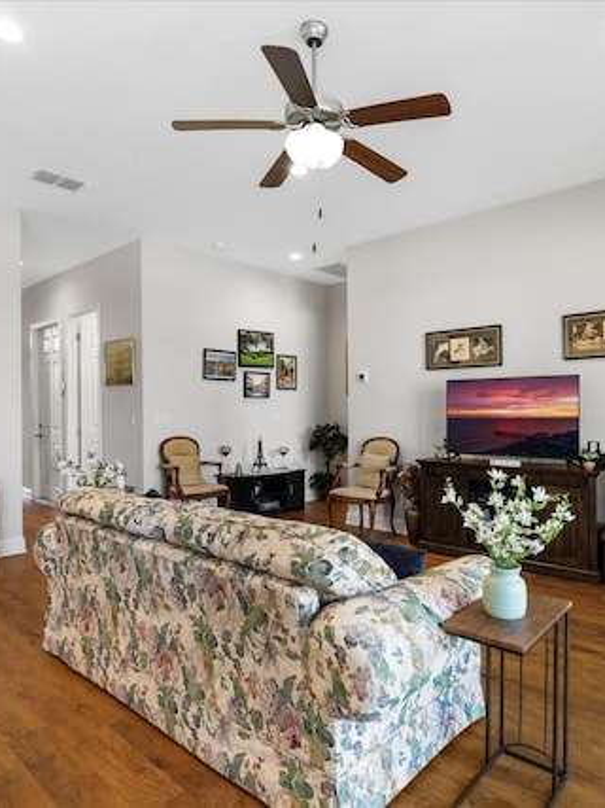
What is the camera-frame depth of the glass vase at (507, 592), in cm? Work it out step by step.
Edge pixels: (504, 566), (504, 621)
True span parallel to the image plane ≈ 16.6 cm
Span in the image = 621 − 566 = 55 px
Focal length ≈ 550 px
Depth = focal length × true span ÷ span in the image = 550 × 16.6 ÷ 55 = 166.0 cm
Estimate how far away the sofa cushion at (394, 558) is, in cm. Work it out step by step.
Edge pixels: (367, 544), (425, 556)
True span parallel to the image plane ≈ 21.9 cm
Span in the image = √((425 − 367)² + (556 − 544)²) = 59 px
Depth = focal length × true span ÷ span in the image = 550 × 21.9 ÷ 59 = 204.2 cm
